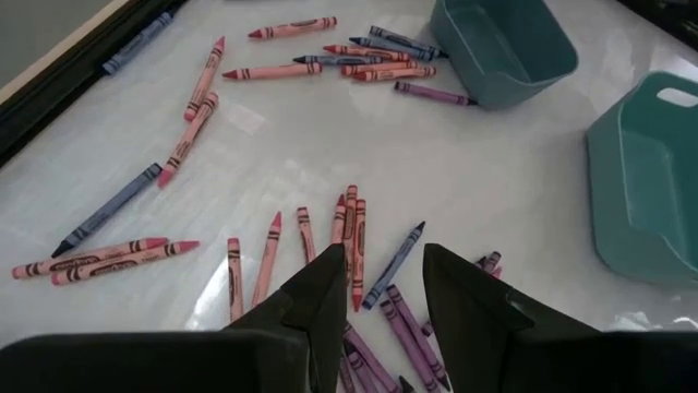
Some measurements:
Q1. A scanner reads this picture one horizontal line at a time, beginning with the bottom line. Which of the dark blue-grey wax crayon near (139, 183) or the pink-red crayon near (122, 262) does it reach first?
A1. the pink-red crayon

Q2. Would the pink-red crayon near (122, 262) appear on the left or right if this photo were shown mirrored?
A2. right

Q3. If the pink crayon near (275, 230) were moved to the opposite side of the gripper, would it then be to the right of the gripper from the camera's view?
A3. yes

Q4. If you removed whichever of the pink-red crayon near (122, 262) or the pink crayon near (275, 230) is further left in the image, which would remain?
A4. the pink crayon

